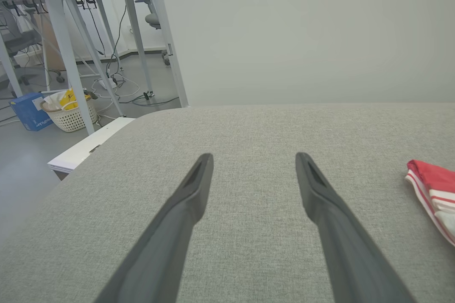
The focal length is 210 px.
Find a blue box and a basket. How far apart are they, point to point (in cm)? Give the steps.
Blue box: at (32, 115), depth ≈ 124.9 cm
Basket: at (66, 119), depth ≈ 120.0 cm
Offset across the image ≈ 28.3 cm
Depth offset = 124.9 - 120.0 = 4.9 cm
Distance = sqrt(offset across the image^2 + depth offset^2) = sqrt(28.3^2 + 4.9^2) = 28.7 cm
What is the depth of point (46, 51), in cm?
203.5
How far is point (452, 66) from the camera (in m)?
0.566
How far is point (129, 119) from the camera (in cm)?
90.9
